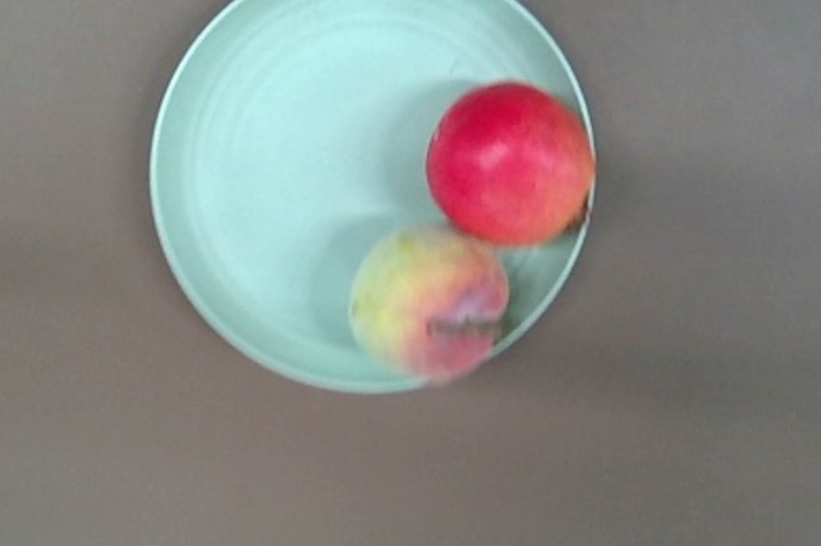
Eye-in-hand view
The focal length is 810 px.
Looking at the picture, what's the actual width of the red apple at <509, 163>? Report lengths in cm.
about 8.1 centimetres
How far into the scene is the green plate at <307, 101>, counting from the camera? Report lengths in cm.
about 42.1 centimetres
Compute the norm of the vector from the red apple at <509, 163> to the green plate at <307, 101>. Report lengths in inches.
about 4.6 inches
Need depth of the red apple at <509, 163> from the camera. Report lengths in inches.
about 14.5 inches
